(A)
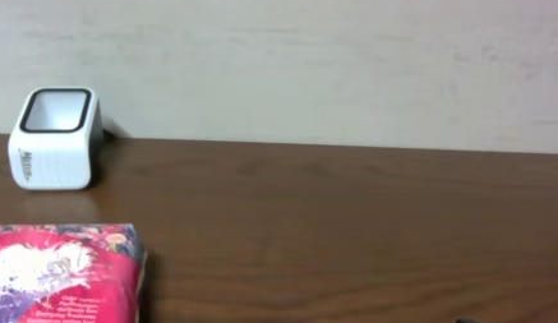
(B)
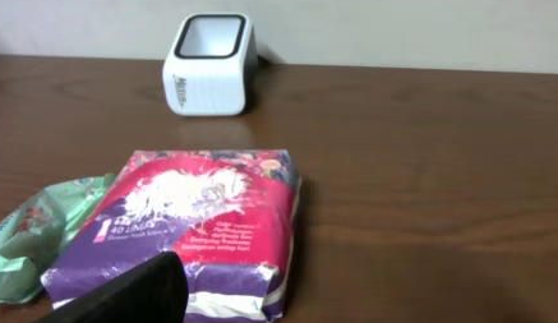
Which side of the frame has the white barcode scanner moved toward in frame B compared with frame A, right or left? right
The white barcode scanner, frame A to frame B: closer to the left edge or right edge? right edge
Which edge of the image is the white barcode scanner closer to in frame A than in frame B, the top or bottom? bottom
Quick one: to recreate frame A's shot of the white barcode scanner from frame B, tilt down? no
